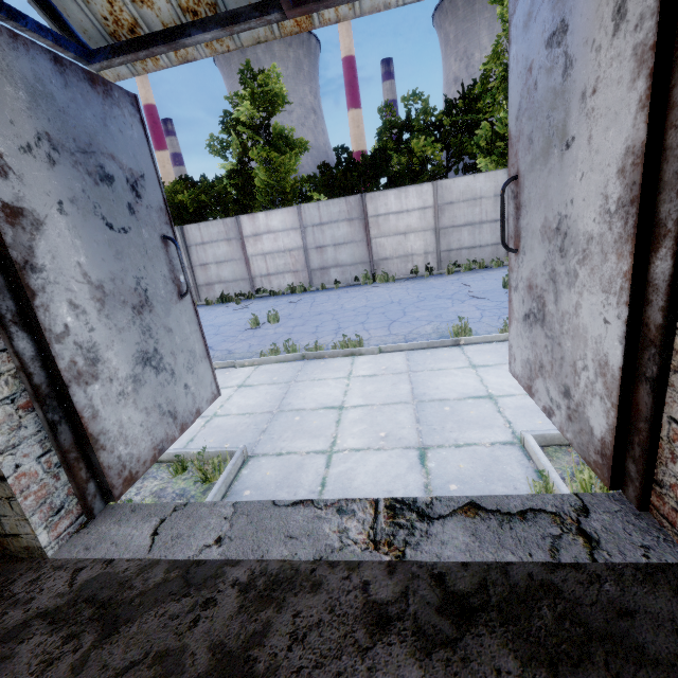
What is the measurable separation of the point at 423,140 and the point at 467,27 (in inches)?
2835

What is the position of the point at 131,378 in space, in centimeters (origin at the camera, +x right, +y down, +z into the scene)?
(-117, 22, 192)

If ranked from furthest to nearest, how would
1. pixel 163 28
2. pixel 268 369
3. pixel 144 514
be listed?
pixel 268 369, pixel 163 28, pixel 144 514

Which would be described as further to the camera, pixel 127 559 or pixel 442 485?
pixel 442 485

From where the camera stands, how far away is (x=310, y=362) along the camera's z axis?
6.68 m

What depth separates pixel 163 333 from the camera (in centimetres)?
222

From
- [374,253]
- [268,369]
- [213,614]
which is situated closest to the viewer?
[213,614]

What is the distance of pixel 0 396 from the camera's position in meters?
1.34

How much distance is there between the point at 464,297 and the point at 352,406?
6624mm

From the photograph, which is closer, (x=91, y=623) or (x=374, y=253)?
(x=91, y=623)

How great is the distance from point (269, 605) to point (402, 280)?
550 inches

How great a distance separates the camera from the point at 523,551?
1.17 metres

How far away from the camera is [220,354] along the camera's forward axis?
8.16 metres

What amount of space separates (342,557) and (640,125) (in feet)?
5.57

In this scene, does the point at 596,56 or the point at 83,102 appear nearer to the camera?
the point at 596,56

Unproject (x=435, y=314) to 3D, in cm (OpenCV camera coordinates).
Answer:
(248, -64, 868)

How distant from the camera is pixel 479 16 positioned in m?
65.4

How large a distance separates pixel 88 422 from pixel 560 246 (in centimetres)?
235

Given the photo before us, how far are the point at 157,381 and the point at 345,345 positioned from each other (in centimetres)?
500

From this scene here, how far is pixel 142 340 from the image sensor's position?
2.03 metres

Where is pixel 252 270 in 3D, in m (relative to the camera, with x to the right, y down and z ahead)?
(-4.11, -3.25, 16.12)

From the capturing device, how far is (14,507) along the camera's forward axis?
1.38 m

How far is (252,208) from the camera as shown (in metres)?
18.6
